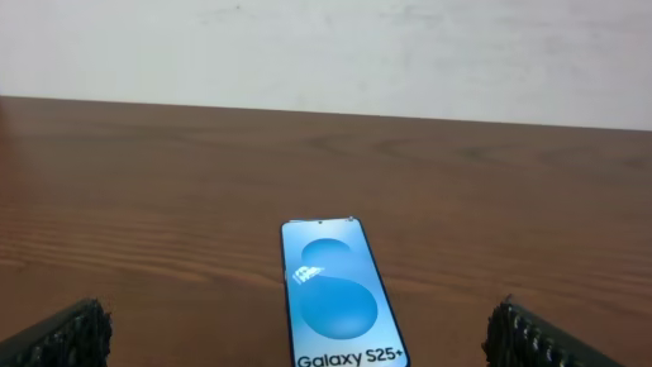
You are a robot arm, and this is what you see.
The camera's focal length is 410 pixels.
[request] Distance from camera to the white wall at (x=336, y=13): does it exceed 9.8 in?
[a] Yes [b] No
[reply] a
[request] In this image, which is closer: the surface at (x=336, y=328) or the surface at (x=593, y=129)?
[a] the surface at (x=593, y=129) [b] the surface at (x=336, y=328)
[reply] b
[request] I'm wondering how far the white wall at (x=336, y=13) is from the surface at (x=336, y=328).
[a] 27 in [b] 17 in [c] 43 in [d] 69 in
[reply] b
